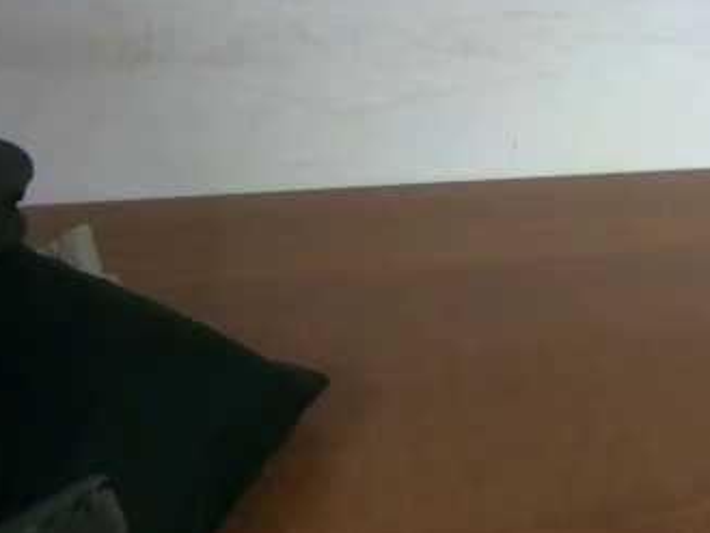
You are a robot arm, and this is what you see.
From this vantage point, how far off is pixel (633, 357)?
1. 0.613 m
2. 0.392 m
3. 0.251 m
2. 0.392 m
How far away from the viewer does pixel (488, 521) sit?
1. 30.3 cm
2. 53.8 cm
1. 30.3 cm
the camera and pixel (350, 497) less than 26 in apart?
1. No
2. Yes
2. Yes
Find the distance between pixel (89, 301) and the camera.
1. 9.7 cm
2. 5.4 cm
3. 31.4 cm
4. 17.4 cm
3. 31.4 cm
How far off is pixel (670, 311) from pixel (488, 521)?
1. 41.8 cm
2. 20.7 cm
2. 20.7 cm
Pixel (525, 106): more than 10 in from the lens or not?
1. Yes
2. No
1. Yes
